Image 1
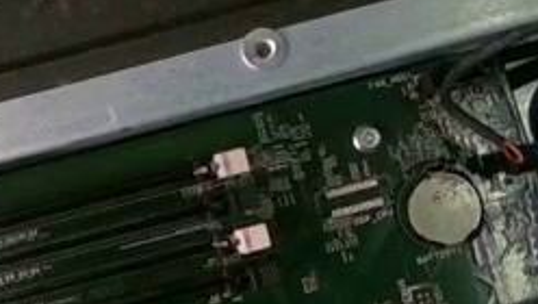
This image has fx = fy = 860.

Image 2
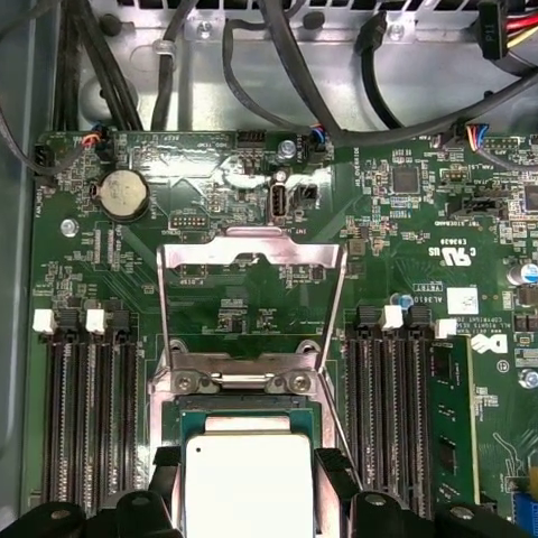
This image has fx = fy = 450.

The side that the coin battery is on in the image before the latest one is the right.
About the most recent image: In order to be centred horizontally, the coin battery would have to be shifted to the right.
